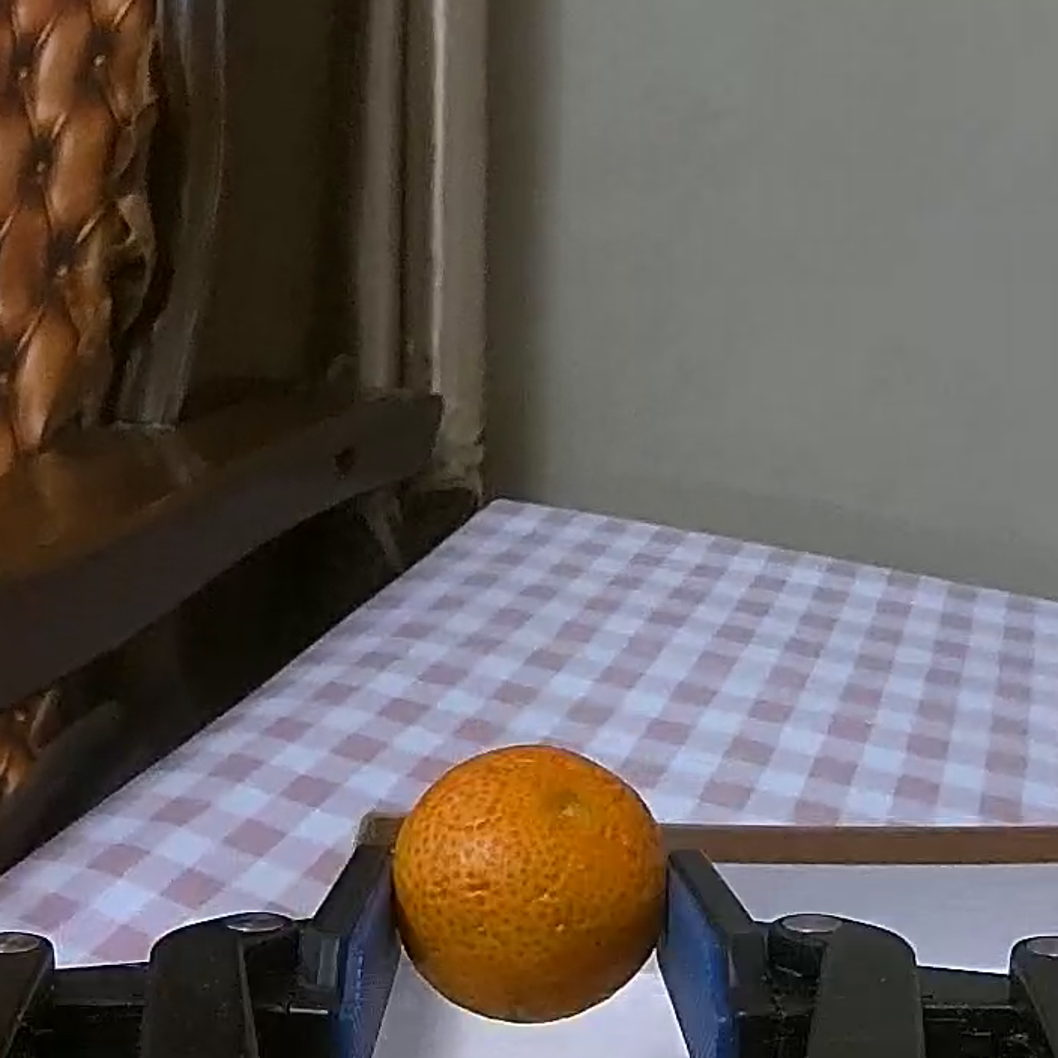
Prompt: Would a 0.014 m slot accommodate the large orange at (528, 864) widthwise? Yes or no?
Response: No

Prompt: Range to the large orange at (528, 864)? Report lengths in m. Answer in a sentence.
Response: It's roughly 0.129 m from the lens.

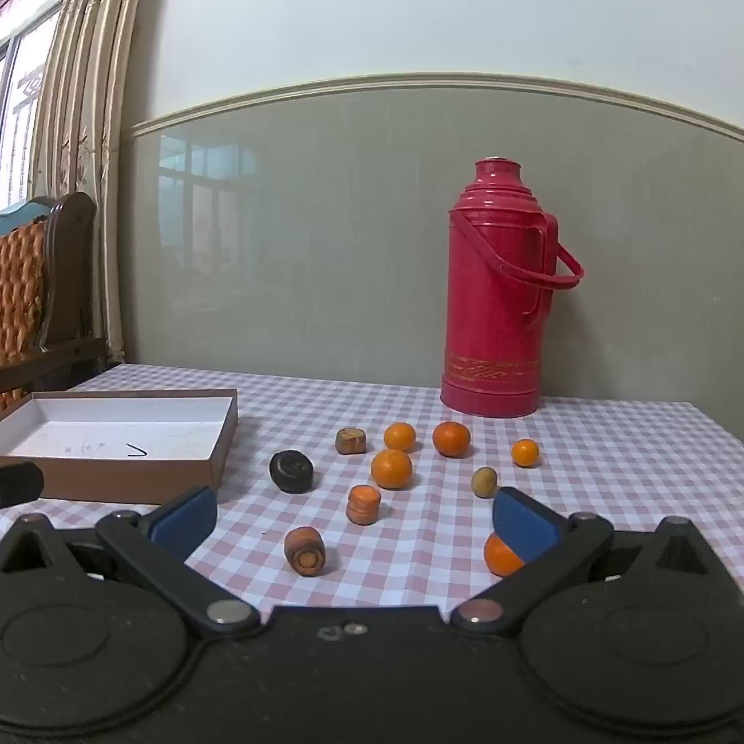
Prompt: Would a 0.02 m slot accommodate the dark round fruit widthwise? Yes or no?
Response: No

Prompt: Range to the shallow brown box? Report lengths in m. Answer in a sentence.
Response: It's roughly 0.460 m from the lens.

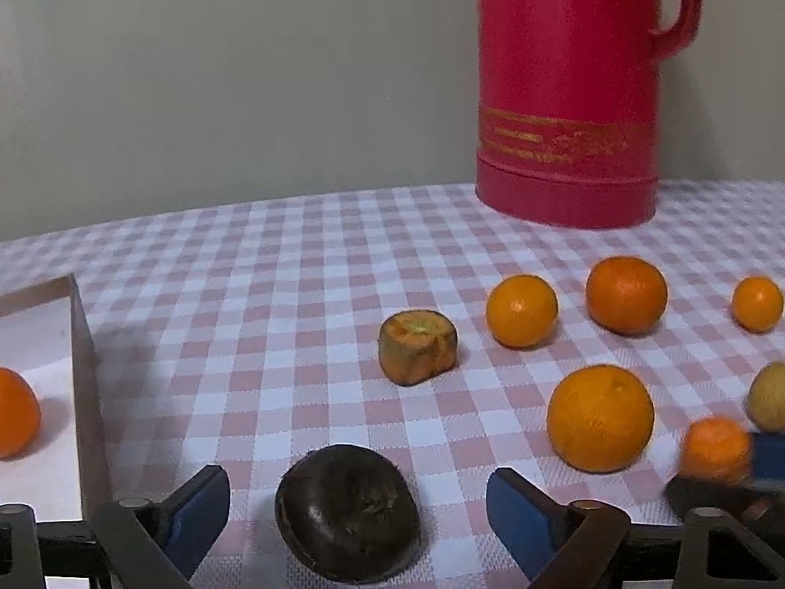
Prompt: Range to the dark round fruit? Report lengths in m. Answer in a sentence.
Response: It's roughly 0.144 m from the lens.

